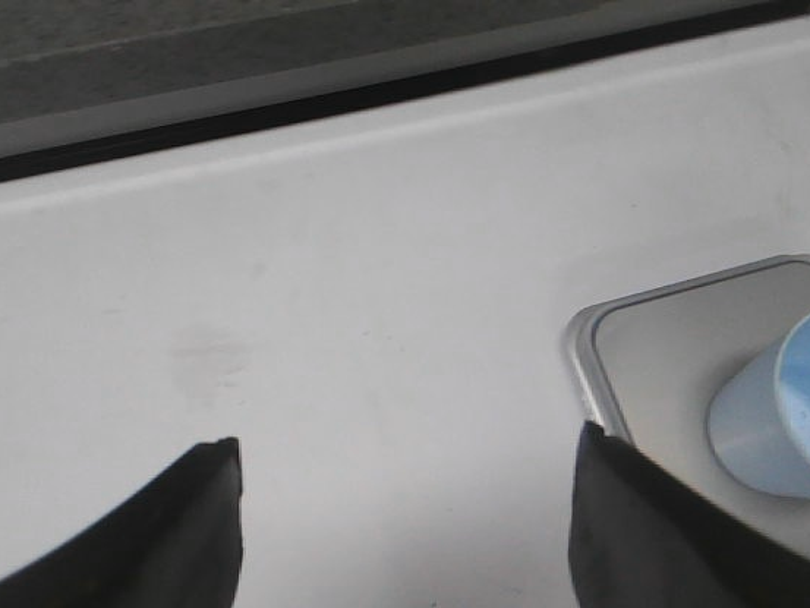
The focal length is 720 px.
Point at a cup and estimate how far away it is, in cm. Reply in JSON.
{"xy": [791, 454], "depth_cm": 25.4}
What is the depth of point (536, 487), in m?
0.36
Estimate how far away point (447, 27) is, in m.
0.37
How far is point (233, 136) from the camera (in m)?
0.41
